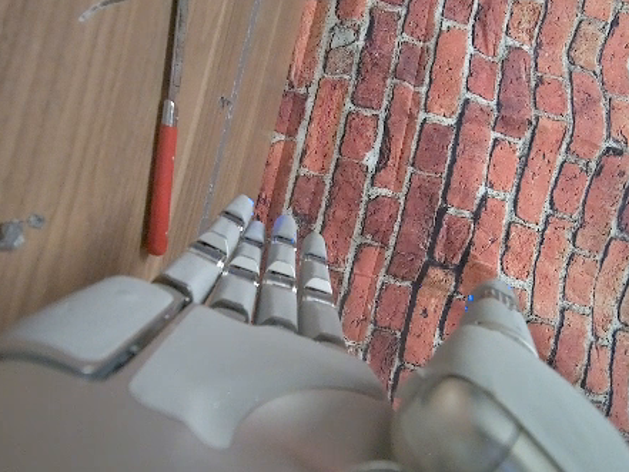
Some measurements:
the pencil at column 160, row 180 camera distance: 21.8 centimeters
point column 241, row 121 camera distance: 39.9 centimeters
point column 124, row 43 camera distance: 16.8 centimeters
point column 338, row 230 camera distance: 59.8 centimeters
